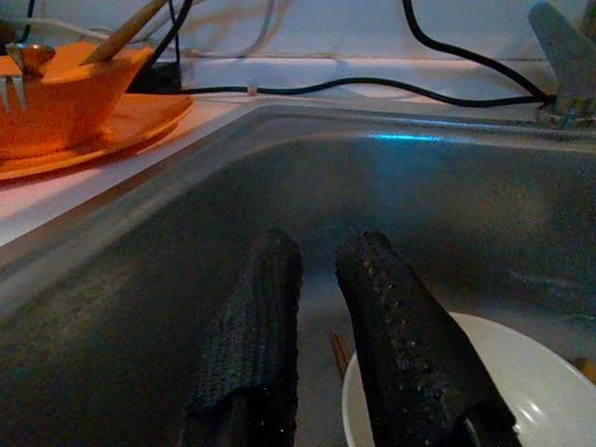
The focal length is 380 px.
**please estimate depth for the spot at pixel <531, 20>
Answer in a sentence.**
The estimated depth of the spot at pixel <531, 20> from the camera is 24.4 centimetres.

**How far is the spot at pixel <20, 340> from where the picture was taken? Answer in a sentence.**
The camera is separated from the spot at pixel <20, 340> by 14.1 centimetres.

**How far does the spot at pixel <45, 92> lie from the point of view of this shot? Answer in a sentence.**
The spot at pixel <45, 92> has a depth from the camera of 21.9 centimetres.

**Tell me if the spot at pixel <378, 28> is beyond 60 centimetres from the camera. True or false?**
False.

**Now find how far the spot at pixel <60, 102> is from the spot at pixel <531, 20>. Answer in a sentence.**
distance from the spot at pixel <531, 20> to the spot at pixel <60, 102> is roughly 30.8 centimetres

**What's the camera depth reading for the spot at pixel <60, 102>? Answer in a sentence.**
The image puts the spot at pixel <60, 102> at a depth of 23.2 centimetres.

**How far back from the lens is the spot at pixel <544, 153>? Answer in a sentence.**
The distance from the camera to the spot at pixel <544, 153> is 26.1 centimetres.

